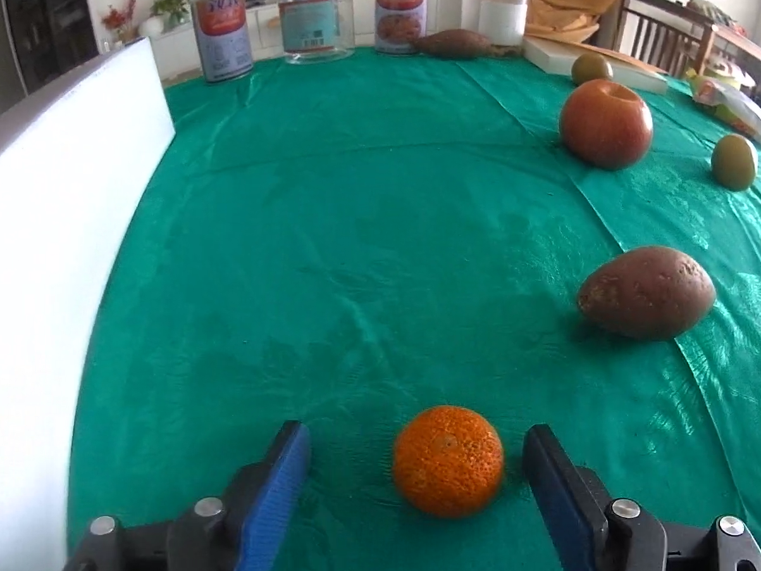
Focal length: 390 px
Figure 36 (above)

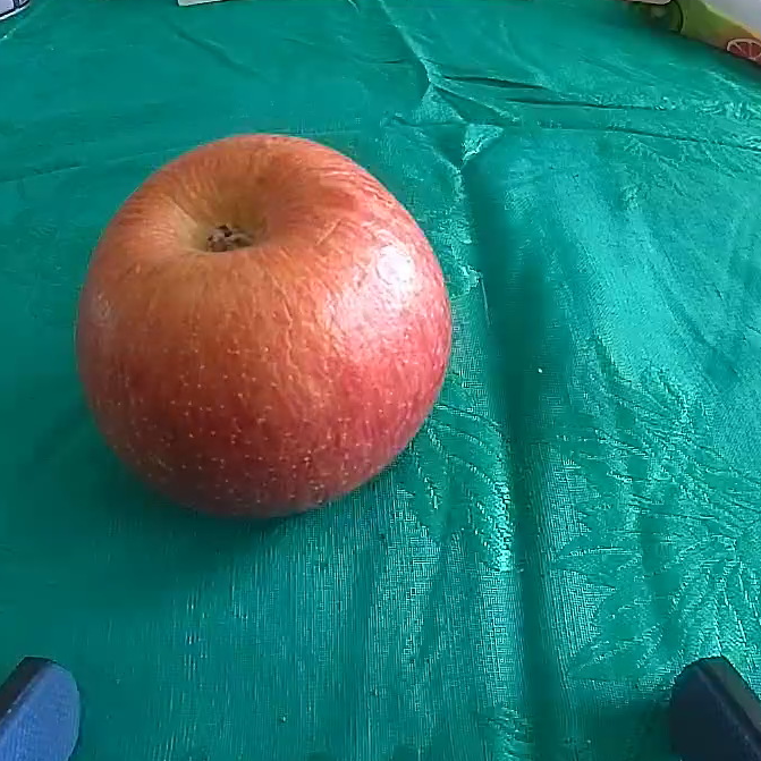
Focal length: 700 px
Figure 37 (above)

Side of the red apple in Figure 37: left.
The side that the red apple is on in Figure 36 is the right.
